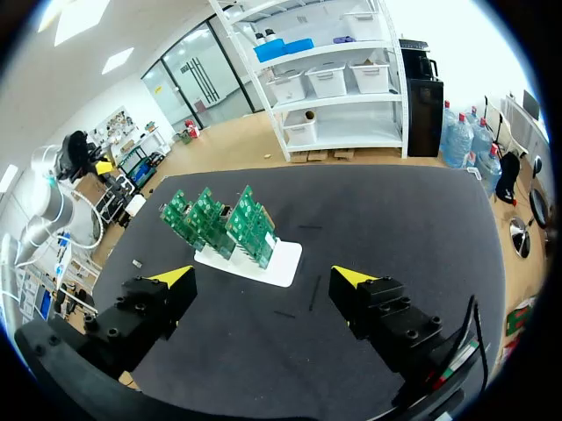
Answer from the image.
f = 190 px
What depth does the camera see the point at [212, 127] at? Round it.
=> 13 ft
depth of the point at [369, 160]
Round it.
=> 5 ft
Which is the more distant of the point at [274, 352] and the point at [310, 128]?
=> The point at [310, 128]
